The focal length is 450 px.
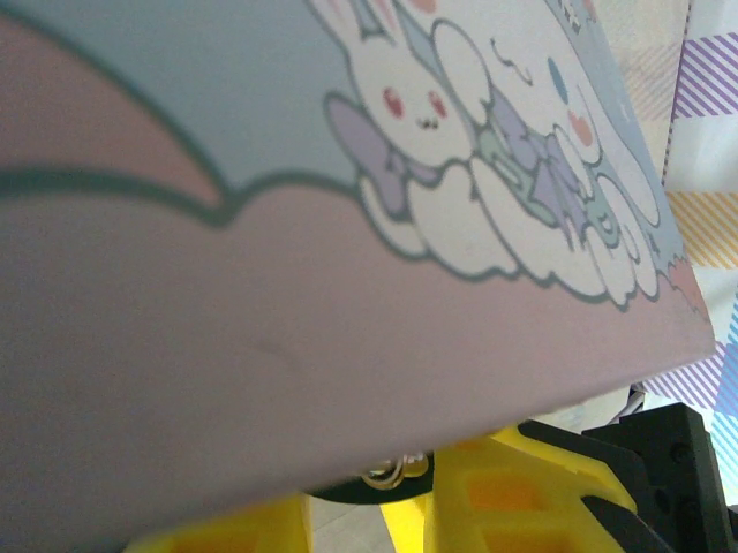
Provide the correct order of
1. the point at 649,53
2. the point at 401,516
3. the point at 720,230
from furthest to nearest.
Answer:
the point at 720,230
the point at 649,53
the point at 401,516

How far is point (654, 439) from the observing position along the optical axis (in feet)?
0.486

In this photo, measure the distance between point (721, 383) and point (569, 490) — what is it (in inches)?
25.30

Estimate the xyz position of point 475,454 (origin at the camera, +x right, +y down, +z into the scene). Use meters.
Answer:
(0.018, 0.027, 0.070)

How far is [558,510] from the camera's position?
0.191ft

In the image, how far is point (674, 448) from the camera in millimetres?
142

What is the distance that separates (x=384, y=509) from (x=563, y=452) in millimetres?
53

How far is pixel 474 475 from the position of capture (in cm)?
6.5

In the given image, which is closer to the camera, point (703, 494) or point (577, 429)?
point (703, 494)

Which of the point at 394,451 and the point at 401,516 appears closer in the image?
the point at 394,451

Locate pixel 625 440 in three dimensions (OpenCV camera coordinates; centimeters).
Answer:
(9.3, 5.7, 15.8)

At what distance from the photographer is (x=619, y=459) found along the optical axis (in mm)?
131

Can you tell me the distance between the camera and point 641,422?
6.06 inches

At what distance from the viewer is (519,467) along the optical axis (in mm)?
67

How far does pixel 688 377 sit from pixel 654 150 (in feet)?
0.990

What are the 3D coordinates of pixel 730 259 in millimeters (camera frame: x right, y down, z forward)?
(433, -21, 526)

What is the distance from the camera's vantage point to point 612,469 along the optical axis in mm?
129

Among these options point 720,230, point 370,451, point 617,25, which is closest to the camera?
point 370,451

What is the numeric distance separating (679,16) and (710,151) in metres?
0.164

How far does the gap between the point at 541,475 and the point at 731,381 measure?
64.0 centimetres

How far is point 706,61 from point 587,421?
1.437 feet

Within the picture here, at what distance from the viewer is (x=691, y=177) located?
0.544m
